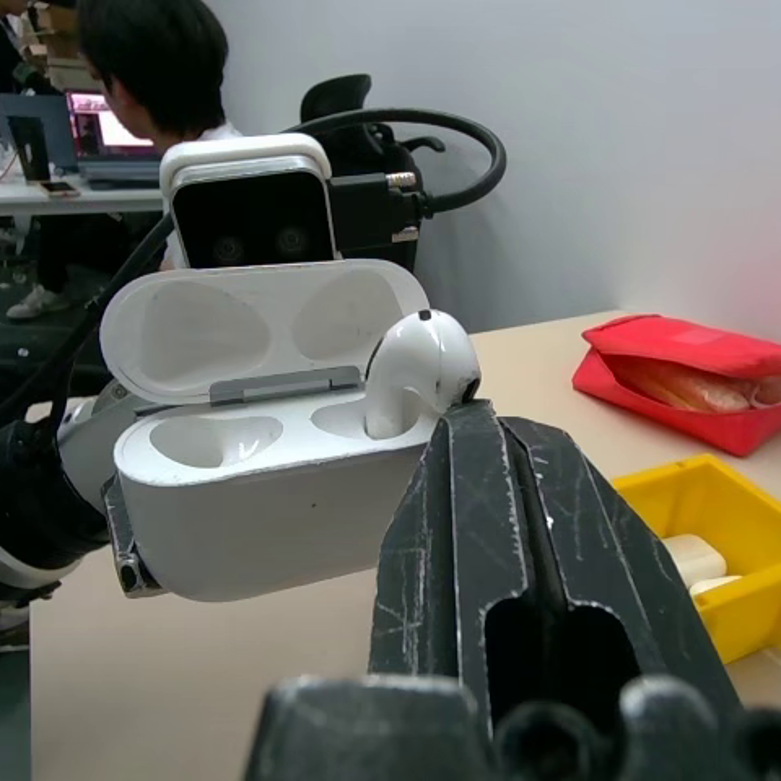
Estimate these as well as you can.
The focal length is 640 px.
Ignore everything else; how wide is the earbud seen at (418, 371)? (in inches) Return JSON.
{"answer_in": 0.6}
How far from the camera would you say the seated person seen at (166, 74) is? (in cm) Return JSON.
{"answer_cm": 92.9}
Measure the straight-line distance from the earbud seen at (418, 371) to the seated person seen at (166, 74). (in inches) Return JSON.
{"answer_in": 40.4}
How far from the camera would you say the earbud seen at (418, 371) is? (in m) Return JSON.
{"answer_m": 0.105}
